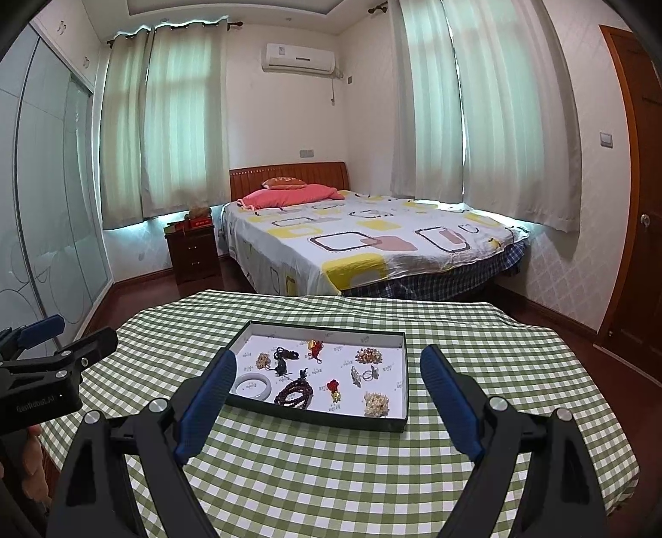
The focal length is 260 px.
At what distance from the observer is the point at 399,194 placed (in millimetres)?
2274

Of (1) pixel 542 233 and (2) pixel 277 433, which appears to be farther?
(1) pixel 542 233

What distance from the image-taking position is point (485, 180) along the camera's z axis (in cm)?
148.8

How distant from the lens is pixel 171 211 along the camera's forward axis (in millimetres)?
2153

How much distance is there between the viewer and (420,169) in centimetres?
193.5

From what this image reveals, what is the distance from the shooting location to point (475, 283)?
3.802 feet

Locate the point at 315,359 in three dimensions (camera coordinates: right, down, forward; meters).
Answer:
(-0.028, 0.168, 0.473)

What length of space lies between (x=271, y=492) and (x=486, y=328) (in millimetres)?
537

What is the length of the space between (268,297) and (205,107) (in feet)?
7.707

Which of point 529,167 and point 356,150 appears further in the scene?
point 356,150

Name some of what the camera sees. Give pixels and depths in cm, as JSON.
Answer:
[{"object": "green-and-white checked tablecloth", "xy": [335, 480], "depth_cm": 24.4}]

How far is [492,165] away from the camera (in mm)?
1403

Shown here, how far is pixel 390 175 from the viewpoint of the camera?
242.4cm

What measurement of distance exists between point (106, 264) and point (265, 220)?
1.909 m

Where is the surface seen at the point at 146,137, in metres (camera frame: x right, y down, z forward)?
(-1.689, -1.246, 1.757)

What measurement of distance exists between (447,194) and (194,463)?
204.5cm

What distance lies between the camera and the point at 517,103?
107.9 cm

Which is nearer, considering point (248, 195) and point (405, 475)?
point (405, 475)
